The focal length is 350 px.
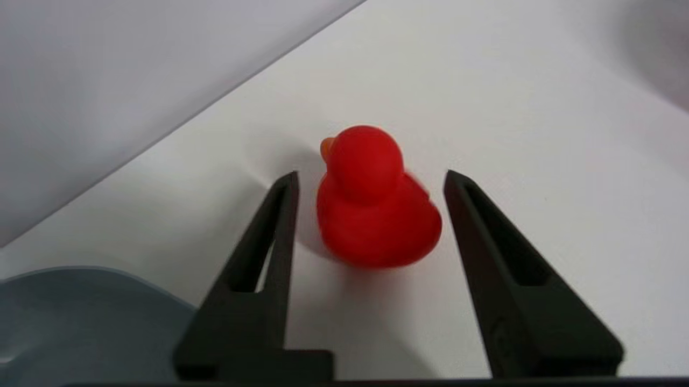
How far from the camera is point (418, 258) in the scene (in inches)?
5.45

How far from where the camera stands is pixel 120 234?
0.138 metres

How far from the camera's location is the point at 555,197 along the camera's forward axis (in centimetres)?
16.7

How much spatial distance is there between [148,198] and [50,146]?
0.037m

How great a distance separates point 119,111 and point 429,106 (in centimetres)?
14.6

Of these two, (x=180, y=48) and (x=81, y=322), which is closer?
(x=81, y=322)

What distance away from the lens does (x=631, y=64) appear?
0.222 metres

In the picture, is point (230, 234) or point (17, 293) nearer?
point (17, 293)

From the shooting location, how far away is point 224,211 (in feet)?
0.485

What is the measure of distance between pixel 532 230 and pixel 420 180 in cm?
5.5

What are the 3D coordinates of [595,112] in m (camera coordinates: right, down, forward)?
(0.141, -0.050, 0.198)

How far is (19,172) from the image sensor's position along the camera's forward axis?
0.122 meters

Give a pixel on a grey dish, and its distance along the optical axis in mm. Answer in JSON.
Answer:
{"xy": [81, 317], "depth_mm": 109}

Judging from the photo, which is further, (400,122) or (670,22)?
(670,22)

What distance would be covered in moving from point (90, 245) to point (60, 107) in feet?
0.173

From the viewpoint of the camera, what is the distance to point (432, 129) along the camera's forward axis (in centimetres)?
18.1

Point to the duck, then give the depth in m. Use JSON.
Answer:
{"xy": [377, 201], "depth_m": 0.135}

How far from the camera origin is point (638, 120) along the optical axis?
197mm

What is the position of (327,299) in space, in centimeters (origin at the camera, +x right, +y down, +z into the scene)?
(-0.9, 3.9, 13.4)
